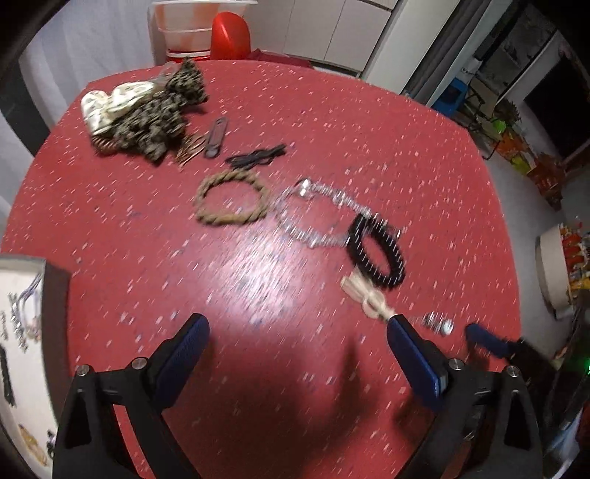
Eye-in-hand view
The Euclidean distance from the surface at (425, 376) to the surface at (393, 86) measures 170.2cm.
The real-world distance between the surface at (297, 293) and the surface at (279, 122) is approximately 17.3cm.
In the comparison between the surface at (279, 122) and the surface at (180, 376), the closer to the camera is the surface at (180, 376).
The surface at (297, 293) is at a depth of 15.9cm.
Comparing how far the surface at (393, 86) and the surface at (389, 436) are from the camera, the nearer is the surface at (389, 436).
